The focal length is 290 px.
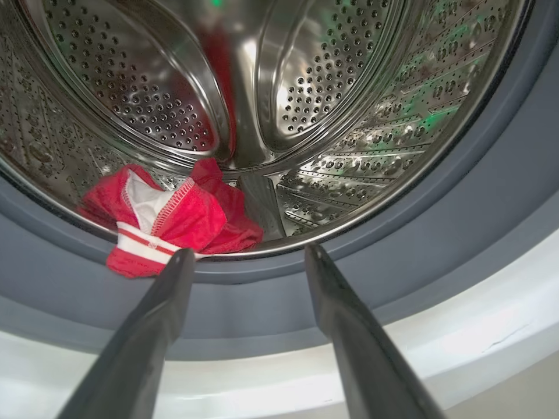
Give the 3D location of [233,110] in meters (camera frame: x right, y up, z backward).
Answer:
(-0.065, 0.142, -0.399)

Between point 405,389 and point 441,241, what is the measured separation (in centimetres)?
13.5

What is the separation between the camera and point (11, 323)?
0.116 metres

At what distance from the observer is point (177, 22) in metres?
0.319

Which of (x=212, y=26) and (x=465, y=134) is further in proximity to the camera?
(x=212, y=26)

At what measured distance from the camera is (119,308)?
0.160 meters

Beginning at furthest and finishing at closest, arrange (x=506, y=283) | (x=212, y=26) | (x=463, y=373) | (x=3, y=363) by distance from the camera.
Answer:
(x=212, y=26), (x=463, y=373), (x=506, y=283), (x=3, y=363)

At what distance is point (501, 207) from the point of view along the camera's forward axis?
0.487ft

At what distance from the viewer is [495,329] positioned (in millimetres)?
200

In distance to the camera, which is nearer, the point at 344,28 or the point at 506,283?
the point at 506,283

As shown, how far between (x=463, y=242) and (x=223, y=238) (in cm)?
14.5

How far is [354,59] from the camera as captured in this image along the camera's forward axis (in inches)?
15.22

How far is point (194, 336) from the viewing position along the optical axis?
0.558 feet

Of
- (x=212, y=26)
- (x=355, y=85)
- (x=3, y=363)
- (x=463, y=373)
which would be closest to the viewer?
(x=3, y=363)

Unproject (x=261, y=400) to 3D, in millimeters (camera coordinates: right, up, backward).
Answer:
(-14, -148, -222)

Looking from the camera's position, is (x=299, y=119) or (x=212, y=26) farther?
(x=299, y=119)

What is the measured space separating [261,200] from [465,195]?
0.798ft

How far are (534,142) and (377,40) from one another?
30.4 centimetres

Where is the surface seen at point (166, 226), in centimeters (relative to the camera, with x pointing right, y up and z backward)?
(-7.1, -1.1, -17.4)

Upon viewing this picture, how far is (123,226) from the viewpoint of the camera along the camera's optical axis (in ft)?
0.557

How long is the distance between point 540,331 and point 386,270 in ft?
0.366

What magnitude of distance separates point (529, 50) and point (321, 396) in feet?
0.842

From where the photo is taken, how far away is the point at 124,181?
19.0cm
